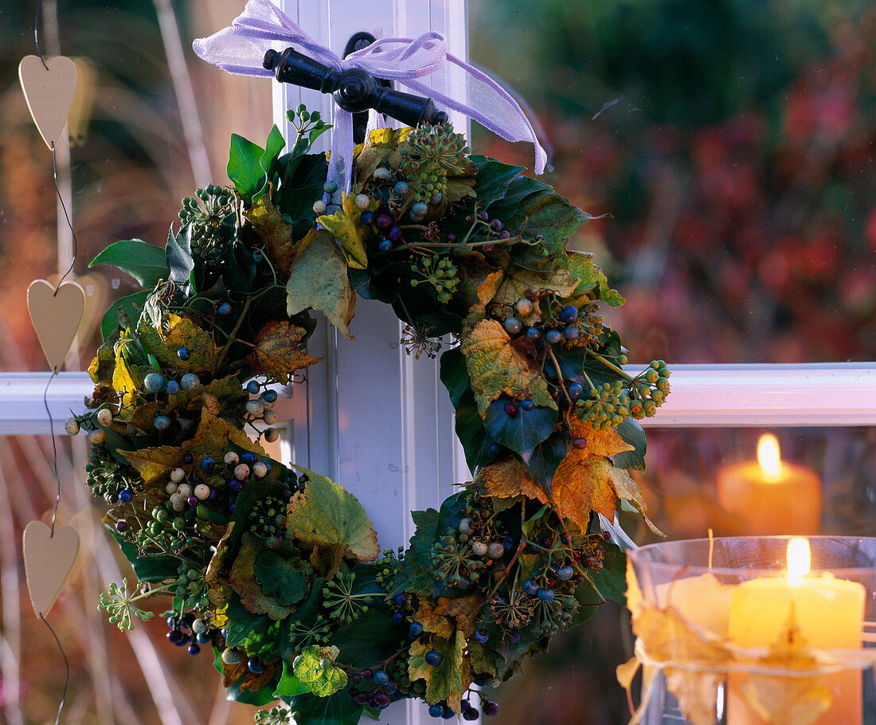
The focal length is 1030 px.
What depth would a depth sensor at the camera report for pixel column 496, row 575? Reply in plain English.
About 21.4 inches from the camera.
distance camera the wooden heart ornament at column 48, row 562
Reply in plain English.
The camera is 23.9 inches from the wooden heart ornament at column 48, row 562.
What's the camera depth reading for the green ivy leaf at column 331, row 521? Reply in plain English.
About 22.4 inches.
